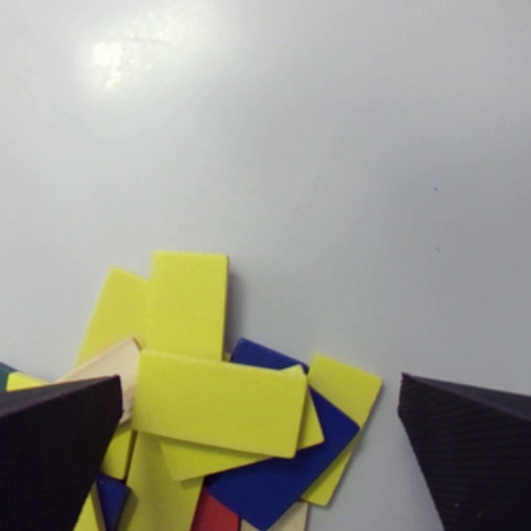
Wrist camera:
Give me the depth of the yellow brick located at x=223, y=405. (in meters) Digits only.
0.115
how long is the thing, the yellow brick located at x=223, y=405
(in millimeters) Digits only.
42
